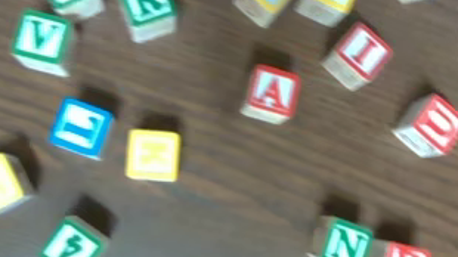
[request] If you covered the left half of this photo with your hand, would most of the yellow cube near (151, 144) still be visible?
[reply] no
[request] Would light from a torch held at the yellow cube near (151, 144) have to travel left or right across the picture to reach the red-lettered wooden cube near (361, 53)?
[reply] right
